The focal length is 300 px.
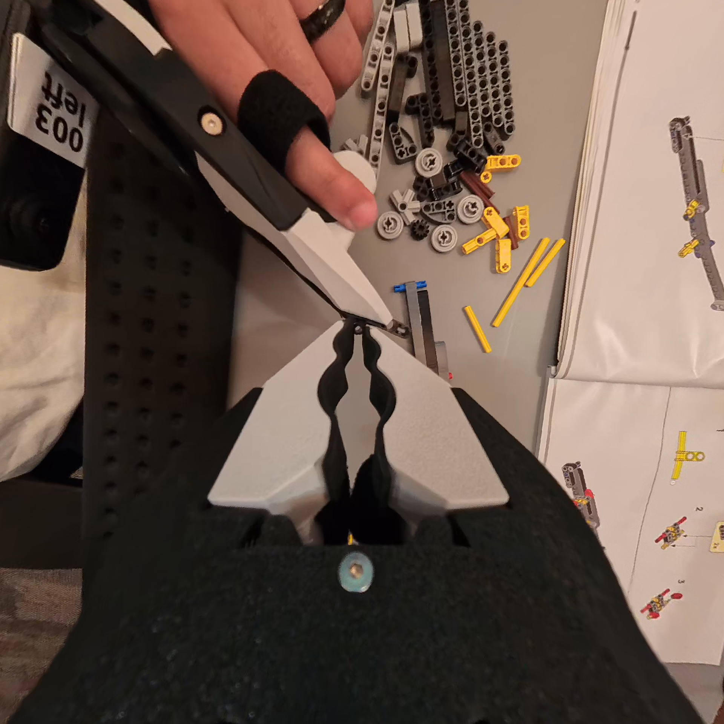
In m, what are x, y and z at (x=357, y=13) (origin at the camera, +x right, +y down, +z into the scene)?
(-0.002, -0.141, 0.123)

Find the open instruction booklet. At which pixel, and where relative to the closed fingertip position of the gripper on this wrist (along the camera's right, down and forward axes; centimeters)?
(646, 254), offset (20.5, -6.2, 6.6)

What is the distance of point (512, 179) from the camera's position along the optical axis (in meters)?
0.216

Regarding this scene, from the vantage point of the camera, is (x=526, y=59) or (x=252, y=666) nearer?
(x=252, y=666)

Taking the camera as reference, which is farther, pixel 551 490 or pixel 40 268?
pixel 40 268

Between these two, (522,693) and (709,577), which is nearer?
(522,693)

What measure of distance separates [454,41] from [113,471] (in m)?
0.381

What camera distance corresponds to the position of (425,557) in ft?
0.168

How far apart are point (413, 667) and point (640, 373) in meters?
0.273

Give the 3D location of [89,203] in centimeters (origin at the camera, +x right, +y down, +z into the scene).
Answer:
(-17.8, -10.3, 19.8)

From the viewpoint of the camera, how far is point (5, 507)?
0.907ft

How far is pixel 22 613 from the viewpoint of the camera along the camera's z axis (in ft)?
3.647

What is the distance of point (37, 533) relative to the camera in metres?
0.280

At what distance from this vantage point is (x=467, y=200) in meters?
0.212

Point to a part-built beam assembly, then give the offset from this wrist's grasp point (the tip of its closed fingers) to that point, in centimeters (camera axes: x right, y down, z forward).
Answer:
(425, 325), offset (4.8, -1.2, 7.4)

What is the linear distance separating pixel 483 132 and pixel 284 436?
23.8 cm

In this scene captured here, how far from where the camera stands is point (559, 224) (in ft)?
0.726

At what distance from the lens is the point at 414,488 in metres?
0.067

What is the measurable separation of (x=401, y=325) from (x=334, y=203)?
65 millimetres
